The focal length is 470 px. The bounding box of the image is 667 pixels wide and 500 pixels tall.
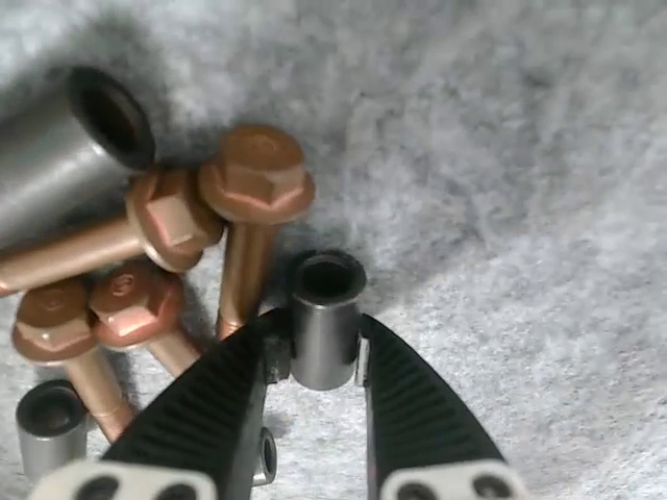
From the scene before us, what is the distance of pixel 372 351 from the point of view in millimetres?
111

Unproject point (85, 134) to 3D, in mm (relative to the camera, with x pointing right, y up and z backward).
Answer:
(-37, 17, -69)

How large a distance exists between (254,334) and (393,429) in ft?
0.124

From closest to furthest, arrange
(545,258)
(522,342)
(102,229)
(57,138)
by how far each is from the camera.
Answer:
(57,138), (102,229), (545,258), (522,342)

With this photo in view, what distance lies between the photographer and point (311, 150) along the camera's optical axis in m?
0.091

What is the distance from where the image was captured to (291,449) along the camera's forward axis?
0.179m

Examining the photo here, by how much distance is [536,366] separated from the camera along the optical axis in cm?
15.2

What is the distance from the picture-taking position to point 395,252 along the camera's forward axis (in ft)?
0.367

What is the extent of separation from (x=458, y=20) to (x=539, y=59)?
17 millimetres

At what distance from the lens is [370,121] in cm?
8.8

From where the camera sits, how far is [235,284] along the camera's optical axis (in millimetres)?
102

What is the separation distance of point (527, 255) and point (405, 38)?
2.50 inches

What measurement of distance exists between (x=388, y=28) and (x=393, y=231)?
0.145ft

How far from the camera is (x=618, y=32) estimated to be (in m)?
0.080

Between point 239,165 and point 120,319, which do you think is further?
point 120,319

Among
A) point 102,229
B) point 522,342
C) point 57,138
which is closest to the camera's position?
point 57,138

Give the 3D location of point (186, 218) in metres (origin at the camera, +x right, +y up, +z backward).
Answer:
(-0.028, 0.006, -0.083)

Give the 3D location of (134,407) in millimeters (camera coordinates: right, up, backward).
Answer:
(-66, -50, -150)

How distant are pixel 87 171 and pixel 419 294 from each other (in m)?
0.082

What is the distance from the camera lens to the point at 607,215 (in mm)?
109

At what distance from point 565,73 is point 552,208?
32mm

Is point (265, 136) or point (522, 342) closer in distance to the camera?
point (265, 136)
